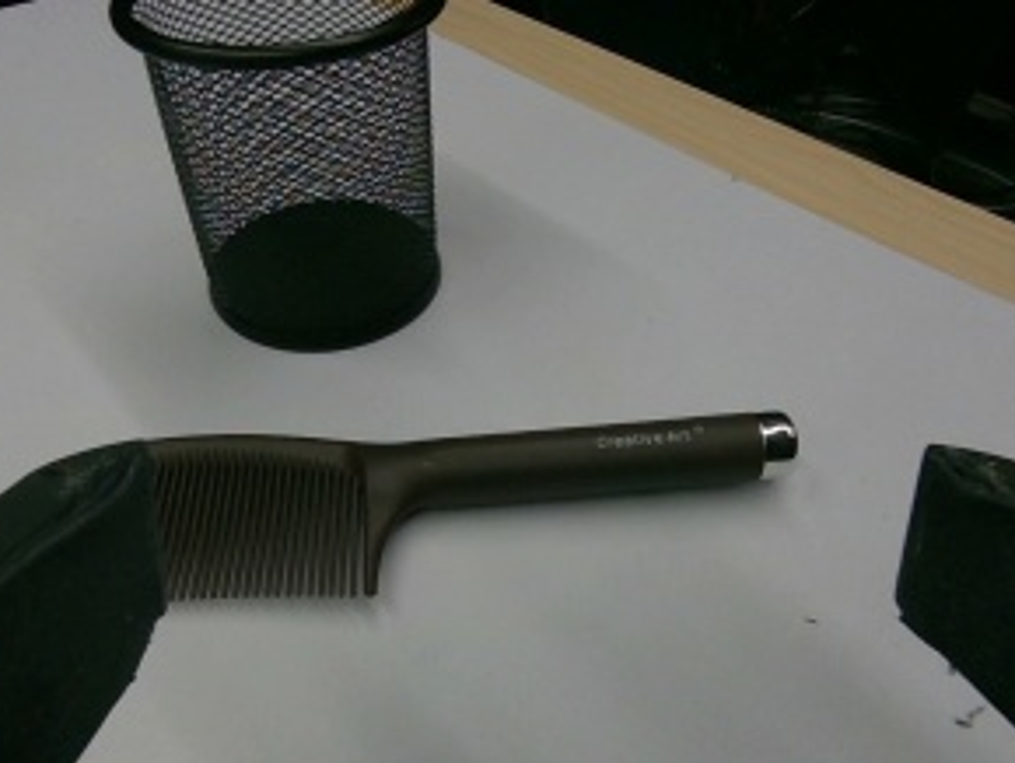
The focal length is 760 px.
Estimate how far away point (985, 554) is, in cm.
8.0
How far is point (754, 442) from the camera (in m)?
0.199
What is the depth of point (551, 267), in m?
0.282
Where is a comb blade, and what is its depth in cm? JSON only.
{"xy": [260, 498], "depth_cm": 20.1}
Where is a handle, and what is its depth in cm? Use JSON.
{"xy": [691, 453], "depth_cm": 19.8}
